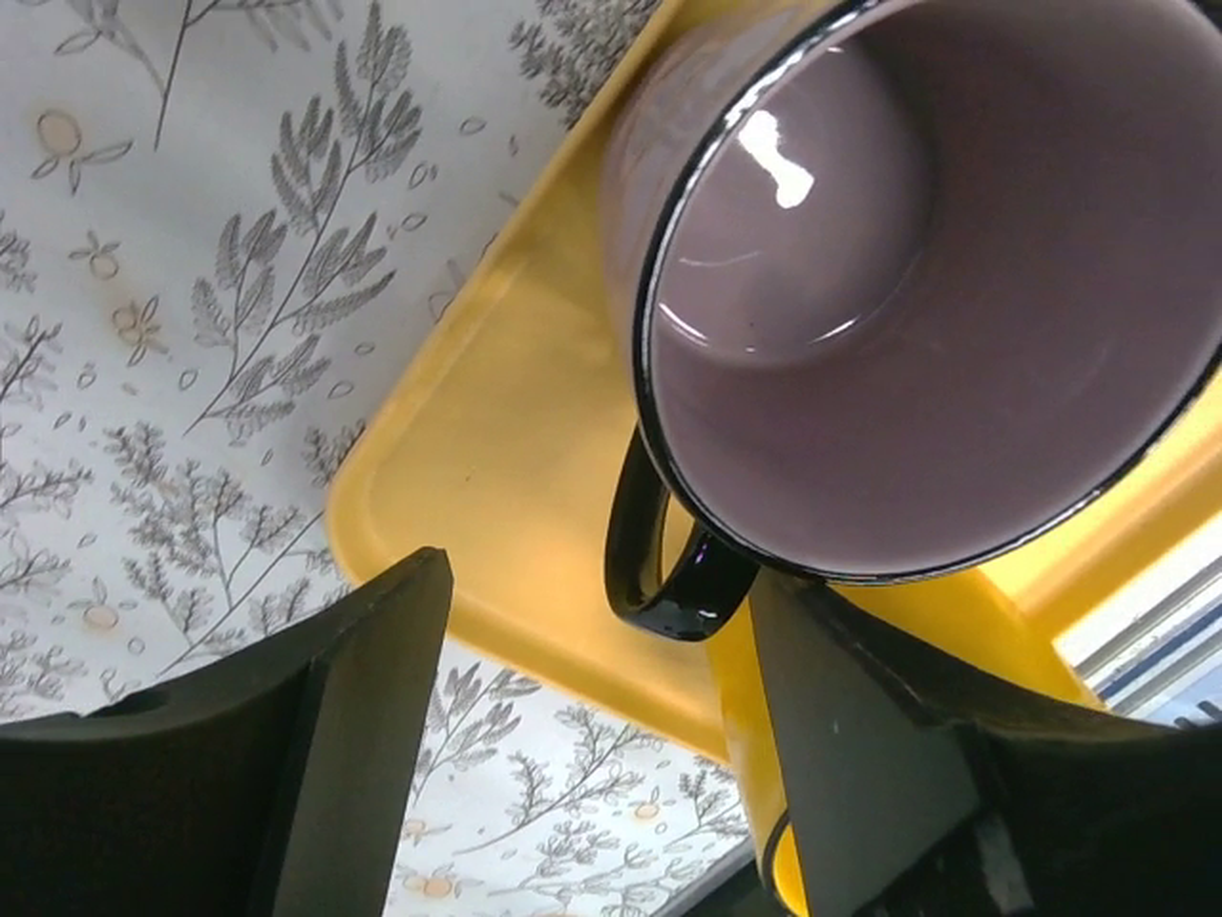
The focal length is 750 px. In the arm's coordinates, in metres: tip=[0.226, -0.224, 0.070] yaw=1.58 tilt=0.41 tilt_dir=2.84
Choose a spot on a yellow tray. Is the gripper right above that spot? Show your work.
Yellow tray: pixel (489, 457)
Spot straight below the gripper: (572, 438)
Offset right in the picture ≈ -0.022 m
Offset up in the picture ≈ -0.005 m
Picture right, in the arm's axes = (cos(yaw), sin(yaw)) = (cos(1.58), sin(1.58)) = (-0.009, 1.000)
Picture up, in the arm's axes = (-sin(yaw), cos(yaw)) = (-1.000, -0.009)
Move = offset right × picture right + offset up × picture up = -0.022 × (-0.009, 1.000) + (-0.005) × (-1.000, -0.009) = (0.005, -0.022) m
Target = tip + move = (0.226, -0.224) + (0.005, -0.022) = (0.231, -0.246) m
Length of the move = √(0.005² + (-0.022)²) = 0.023 m
Lined up (within 0.02 m)? 0.023 ≥ 0.02, so no
